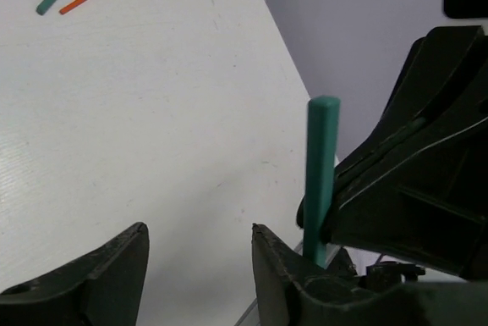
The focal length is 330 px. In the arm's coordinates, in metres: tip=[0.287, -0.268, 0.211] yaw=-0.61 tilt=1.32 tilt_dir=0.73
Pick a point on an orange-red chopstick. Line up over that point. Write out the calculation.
Orange-red chopstick: pixel (62, 11)
Spot straight below the gripper: (199, 230)
Error right in the picture ≈ -0.038 m
Error up in the picture ≈ 0.262 m
Picture right, in the arm's axes = (cos(yaw), sin(yaw)) = (cos(-0.61), sin(-0.61)) = (0.820, -0.573)
Picture up, in the arm's axes = (-sin(yaw), cos(yaw)) = (0.573, 0.820)
Move = error right × picture right + error up × picture up = -0.038 × (0.820, -0.573) + 0.262 × (0.573, 0.820) = (0.119, 0.237) m
New position = tip + move = (0.287, -0.268) + (0.119, 0.237) = (0.406, -0.031) m
Length of the move = √(0.119² + 0.237²) = 0.265 m
Already lined up (within 0.02 m)? 0.265 ≥ 0.02, so no
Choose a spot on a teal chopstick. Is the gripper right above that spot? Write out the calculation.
Teal chopstick: pixel (323, 108)
Spot straight below the gripper: (199, 230)
Error right in the picture ≈ -0.023 m (as if seen from straight overhead; perspective puts the point's pixel right of the landing spot)
Error up in the picture ≈ 0.014 m
Picture right, in the arm's axes = (cos(yaw), sin(yaw)) = (cos(-0.61), sin(-0.61)) = (0.820, -0.573)
Picture up, in the arm's axes = (-sin(yaw), cos(yaw)) = (0.573, 0.820)
Move = error right × picture right + error up × picture up = -0.023 × (0.820, -0.573) + 0.014 × (0.573, 0.820) = (-0.011, 0.025) m
New position = tip + move = (0.287, -0.268) + (-0.011, 0.025) = (0.276, -0.243) m
Length of the move = √((-0.011)² + 0.025²) = 0.027 m
Lined up (within 0.02 m)? 0.027 ≥ 0.02, so no
